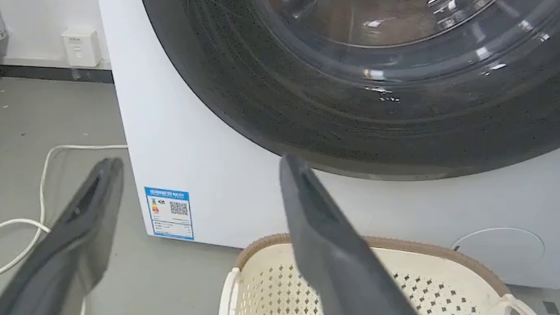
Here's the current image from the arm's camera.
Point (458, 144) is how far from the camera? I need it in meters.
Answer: About 0.427 meters.
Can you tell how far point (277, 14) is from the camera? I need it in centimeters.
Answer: Its depth is about 41.8 centimeters.
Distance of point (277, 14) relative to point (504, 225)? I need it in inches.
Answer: Estimated: 15.3 inches.
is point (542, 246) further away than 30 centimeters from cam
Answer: yes
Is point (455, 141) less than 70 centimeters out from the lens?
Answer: yes
